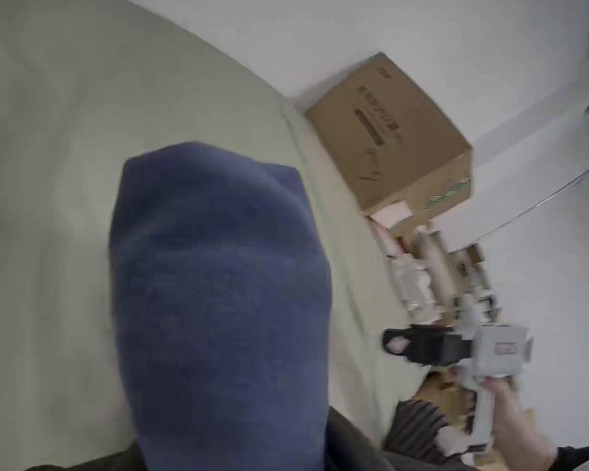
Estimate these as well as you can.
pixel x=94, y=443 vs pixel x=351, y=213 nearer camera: pixel x=94, y=443
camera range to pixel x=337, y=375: 0.34 metres
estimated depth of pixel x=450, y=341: 0.29 metres
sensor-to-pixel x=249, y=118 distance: 0.58 metres
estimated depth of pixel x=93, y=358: 0.13 metres
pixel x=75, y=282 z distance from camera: 0.14 metres
